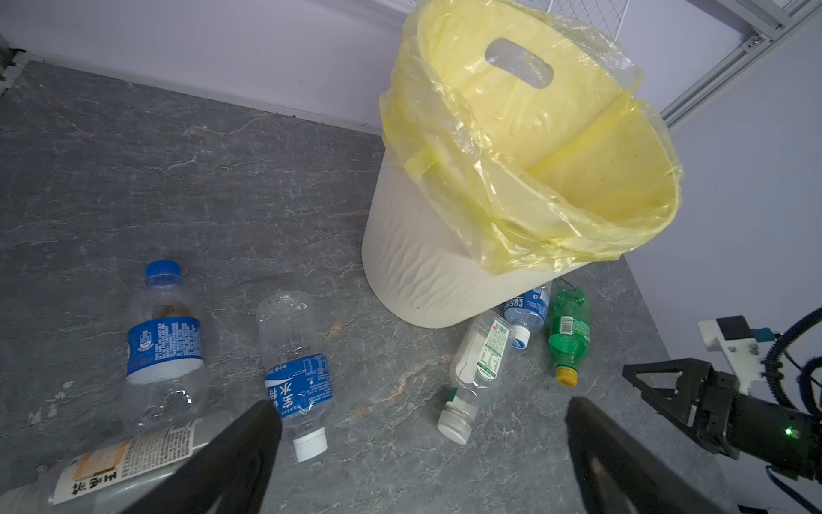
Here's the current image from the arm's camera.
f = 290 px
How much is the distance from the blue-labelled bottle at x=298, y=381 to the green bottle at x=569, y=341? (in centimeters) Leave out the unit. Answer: 40.4
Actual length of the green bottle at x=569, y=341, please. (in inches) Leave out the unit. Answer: 6.2
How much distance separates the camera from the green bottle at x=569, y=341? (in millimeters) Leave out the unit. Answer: 464
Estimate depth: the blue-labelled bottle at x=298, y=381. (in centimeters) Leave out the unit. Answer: 29.3
